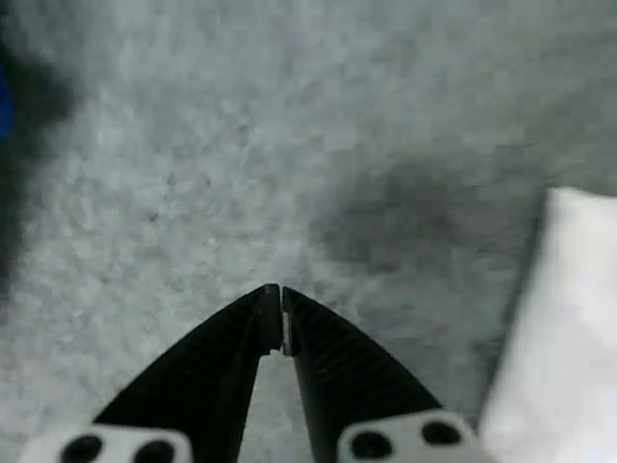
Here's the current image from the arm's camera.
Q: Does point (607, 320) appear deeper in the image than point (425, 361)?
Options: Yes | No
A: No
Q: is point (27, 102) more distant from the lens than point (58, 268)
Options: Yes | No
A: No
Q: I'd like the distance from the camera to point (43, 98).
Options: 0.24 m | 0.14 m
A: 0.14 m
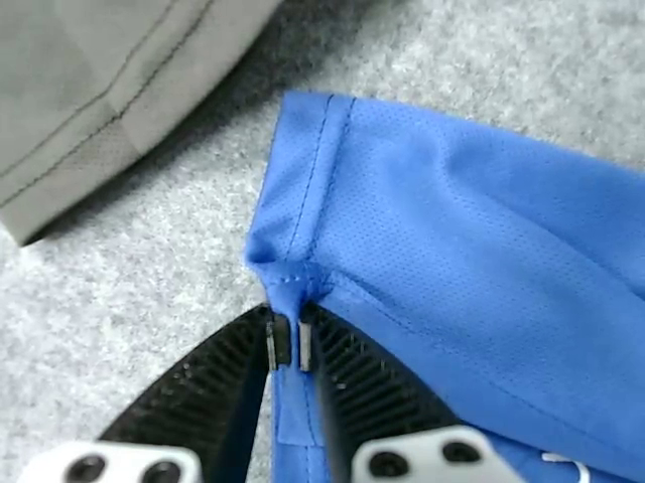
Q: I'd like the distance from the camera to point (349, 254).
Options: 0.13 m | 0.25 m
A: 0.13 m
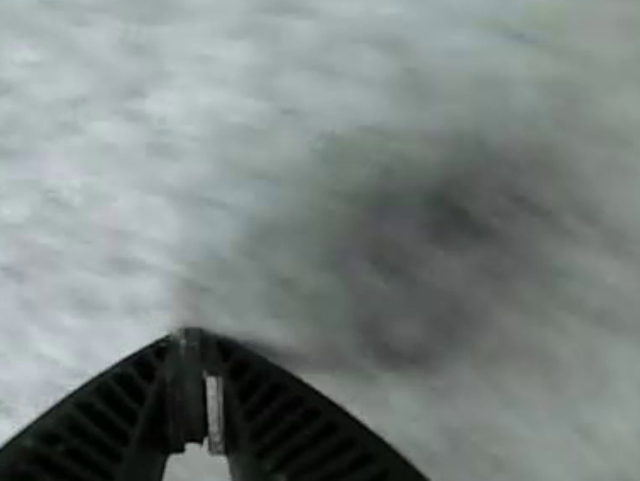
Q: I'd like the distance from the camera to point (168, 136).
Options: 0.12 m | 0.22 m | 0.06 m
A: 0.12 m
